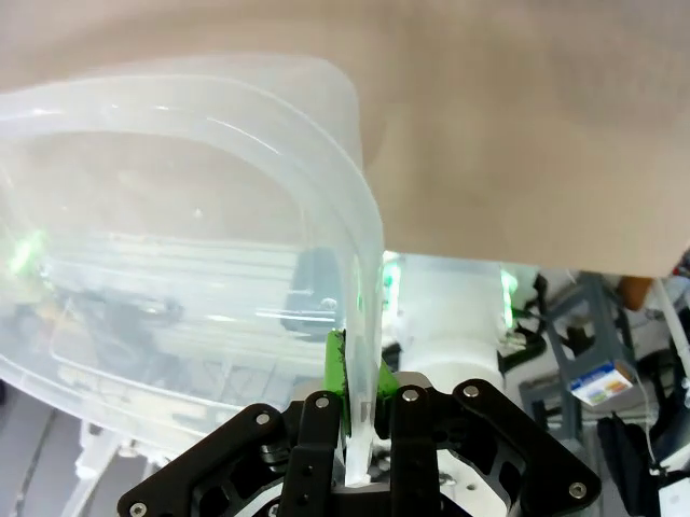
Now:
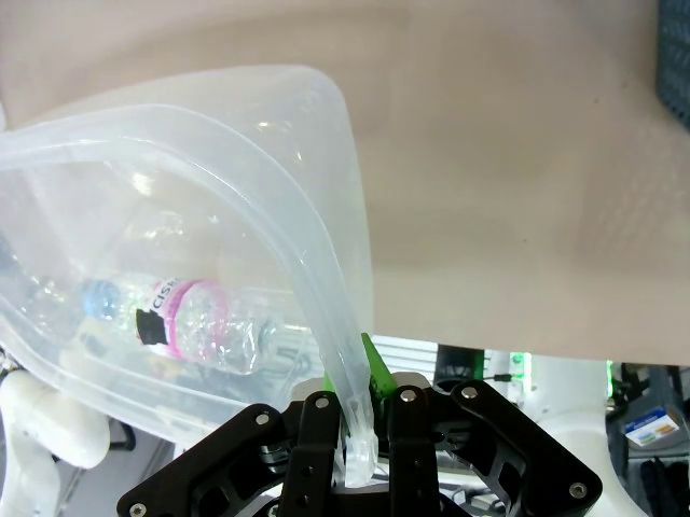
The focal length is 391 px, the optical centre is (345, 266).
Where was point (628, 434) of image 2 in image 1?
[574, 392]
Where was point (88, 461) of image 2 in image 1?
out of view
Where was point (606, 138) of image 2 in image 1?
out of view
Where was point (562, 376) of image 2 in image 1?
[434, 296]
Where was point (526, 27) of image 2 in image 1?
out of view
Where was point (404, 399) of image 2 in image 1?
on the gripper
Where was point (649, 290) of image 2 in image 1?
[500, 136]
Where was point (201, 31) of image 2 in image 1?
out of view
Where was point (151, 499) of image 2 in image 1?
on the gripper
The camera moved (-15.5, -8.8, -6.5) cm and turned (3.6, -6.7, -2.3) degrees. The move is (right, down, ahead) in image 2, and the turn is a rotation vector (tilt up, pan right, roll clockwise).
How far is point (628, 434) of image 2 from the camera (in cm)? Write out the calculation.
In image 1: (574, 392)
Lens distortion: too large to triangulate
Depth by eye ≈ 116.3 cm
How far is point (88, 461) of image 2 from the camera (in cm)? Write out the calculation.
In image 1: out of view, so can't triangulate
Depth by eye ≈ 49.6 cm
